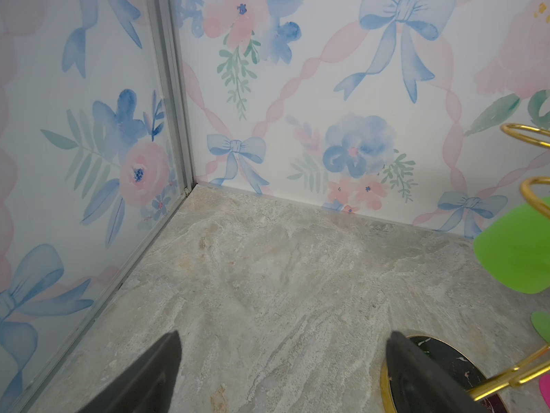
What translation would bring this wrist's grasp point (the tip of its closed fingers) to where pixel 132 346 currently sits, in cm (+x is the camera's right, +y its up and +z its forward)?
(-19.1, -12.1, 21.7)

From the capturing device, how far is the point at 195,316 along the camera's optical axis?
348mm

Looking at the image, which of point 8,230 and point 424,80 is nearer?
point 8,230

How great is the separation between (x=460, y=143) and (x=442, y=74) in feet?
0.459

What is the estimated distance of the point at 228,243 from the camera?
0.456 m

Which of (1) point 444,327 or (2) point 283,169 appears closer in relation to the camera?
(1) point 444,327

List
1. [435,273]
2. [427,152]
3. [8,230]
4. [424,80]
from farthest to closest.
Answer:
[427,152], [435,273], [424,80], [8,230]

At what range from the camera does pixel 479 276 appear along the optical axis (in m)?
0.463

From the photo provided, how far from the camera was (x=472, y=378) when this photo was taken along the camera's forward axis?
0.300 m

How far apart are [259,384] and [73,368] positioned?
8.97 inches

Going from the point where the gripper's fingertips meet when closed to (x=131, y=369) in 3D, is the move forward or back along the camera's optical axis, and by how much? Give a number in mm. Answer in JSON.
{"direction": "back", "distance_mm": 20}

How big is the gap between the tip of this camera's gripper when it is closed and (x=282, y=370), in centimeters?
26.3

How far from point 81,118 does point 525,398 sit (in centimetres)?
71.0

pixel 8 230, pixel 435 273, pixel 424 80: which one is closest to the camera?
pixel 8 230

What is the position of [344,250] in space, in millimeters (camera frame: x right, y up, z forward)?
(147, -87, 476)

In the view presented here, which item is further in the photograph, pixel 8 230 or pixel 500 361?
pixel 500 361

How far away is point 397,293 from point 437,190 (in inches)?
10.45

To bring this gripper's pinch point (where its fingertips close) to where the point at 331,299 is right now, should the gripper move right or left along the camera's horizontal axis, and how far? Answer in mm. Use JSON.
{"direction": "right", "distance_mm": 95}

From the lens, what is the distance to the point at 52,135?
0.941 feet

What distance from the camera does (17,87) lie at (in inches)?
9.67

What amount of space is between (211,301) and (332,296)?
7.96 inches

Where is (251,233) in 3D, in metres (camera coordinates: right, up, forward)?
(-0.048, -0.054, 0.483)

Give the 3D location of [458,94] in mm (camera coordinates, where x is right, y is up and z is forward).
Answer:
(340, 194, 421)

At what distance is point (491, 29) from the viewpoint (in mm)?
367

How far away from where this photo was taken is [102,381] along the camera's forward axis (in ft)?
0.918

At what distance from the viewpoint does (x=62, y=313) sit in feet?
1.109

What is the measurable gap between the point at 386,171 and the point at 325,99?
20.7cm
